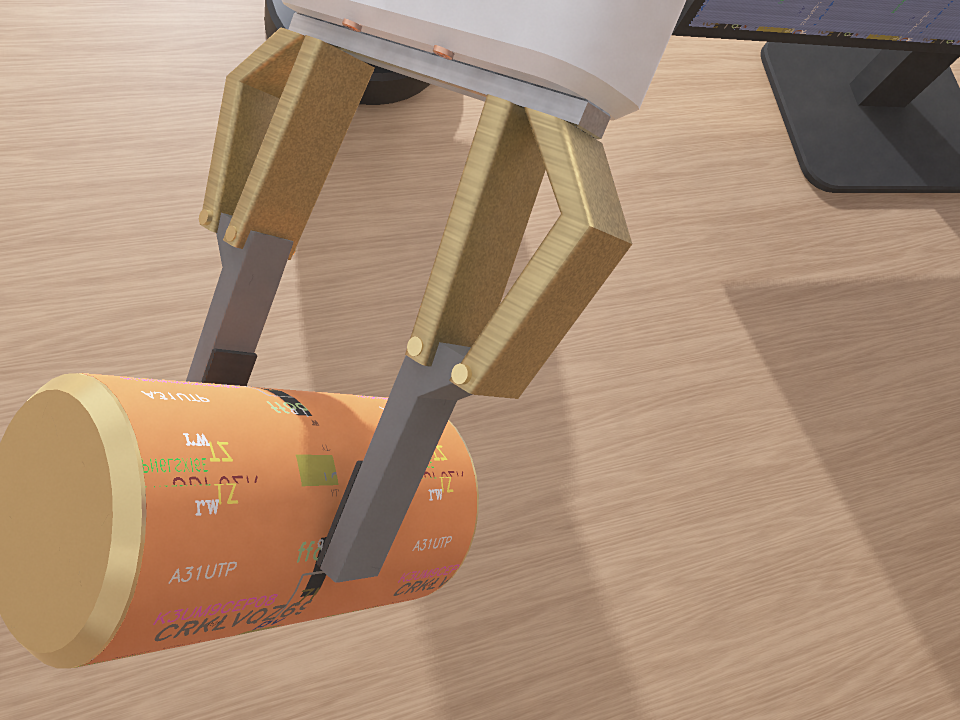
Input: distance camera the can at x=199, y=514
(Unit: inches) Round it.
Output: Looks like 7in.
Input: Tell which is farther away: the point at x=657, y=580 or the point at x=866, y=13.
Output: The point at x=866, y=13 sits farther back.
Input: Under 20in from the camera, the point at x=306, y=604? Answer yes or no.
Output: yes
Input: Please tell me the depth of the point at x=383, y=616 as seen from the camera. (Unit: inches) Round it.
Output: Roughly 20in from the viewpoint.
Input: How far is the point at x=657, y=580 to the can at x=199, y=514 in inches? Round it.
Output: About 17in apart.
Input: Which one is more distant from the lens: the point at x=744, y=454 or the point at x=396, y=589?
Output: The point at x=744, y=454, I'd say.
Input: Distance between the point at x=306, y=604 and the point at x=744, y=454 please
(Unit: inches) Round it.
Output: About 18in apart.
